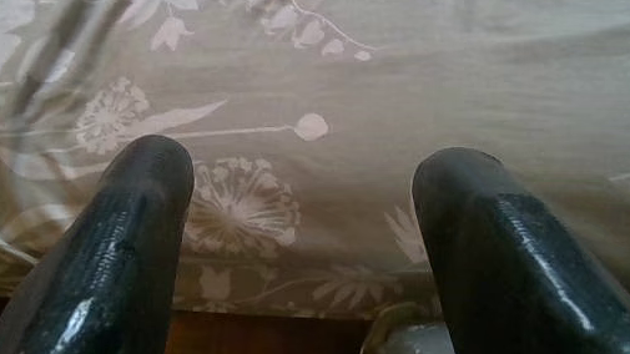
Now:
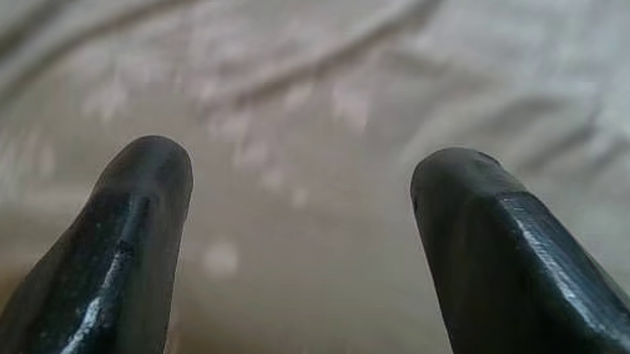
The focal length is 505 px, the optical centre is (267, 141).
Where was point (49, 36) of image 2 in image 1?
[103, 0]
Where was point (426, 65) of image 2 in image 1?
out of view
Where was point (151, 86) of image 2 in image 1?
[202, 9]
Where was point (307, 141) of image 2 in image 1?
[354, 6]
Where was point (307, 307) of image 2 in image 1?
[401, 142]
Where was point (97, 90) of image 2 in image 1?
[159, 28]
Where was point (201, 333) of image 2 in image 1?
[316, 192]
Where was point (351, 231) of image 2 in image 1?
[420, 67]
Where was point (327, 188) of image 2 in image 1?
[386, 39]
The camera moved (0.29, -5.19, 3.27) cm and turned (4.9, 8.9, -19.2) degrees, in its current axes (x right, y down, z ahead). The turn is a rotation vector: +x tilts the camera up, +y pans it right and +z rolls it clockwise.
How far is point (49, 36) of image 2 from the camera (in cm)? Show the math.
Same point in image 1: (103, 0)
Lens distortion: small
Without the rotation = (103, 0) rotated by (-4.9, -8.9, 19.2) degrees = (70, -22)
Parallax in y = -22 − 36 = -58 px
Pixels from centre = -22 − 141 = -163 px
Depth = (focal length × move down − pixels from centre × move ahead) / parallax = (505 × (-5.19) − (-163) × 3.27) / (-58) = (-2620.95 − (-533.01)) / (-58) = -2087.94 / (-58) = 36.0 cm
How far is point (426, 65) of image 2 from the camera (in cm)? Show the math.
Same point in image 1: out of view, so can't triangulate
Depth ≈ 40.8 cm
